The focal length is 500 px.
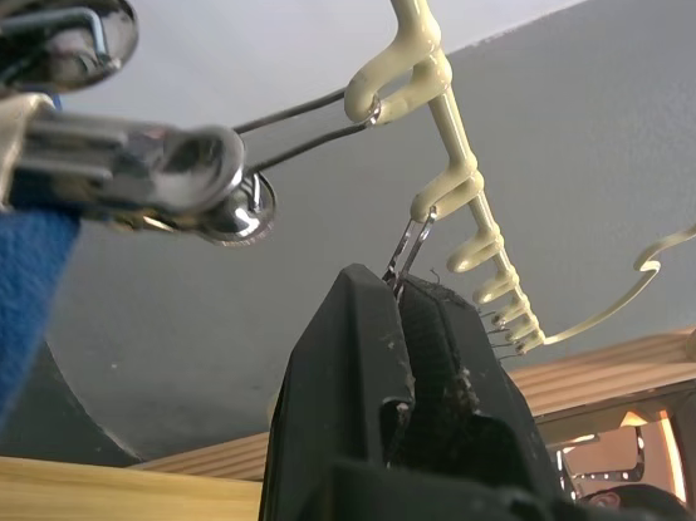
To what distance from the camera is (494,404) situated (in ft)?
0.211

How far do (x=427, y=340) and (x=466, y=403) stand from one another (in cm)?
1.3

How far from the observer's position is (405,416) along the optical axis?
0.210 feet

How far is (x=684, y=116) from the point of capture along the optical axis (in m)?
0.654

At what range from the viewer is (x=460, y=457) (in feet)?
0.214

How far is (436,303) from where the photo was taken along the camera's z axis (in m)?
0.081

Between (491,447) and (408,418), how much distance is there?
0.011m

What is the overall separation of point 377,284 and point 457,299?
0.045 ft

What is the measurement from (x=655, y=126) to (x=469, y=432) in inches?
29.36

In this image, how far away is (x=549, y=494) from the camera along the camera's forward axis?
0.200ft

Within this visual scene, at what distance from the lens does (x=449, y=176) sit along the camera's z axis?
0.440 ft

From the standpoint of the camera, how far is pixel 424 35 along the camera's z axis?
0.300 ft

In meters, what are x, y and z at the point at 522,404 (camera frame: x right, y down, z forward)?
(0.024, 0.020, 0.069)

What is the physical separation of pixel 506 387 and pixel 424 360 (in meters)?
0.012

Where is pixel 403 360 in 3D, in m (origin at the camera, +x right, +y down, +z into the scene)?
(0.008, 0.014, 0.068)

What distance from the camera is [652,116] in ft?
2.184

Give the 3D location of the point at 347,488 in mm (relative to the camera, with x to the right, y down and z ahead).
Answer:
(0, 21, 46)
